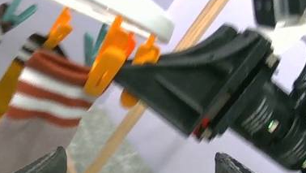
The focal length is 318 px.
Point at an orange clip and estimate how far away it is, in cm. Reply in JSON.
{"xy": [107, 58], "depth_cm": 22.3}
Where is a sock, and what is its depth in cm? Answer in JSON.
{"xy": [28, 131], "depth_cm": 26.2}
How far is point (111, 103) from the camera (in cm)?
108.7
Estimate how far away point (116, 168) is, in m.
0.90
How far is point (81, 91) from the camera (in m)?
0.25
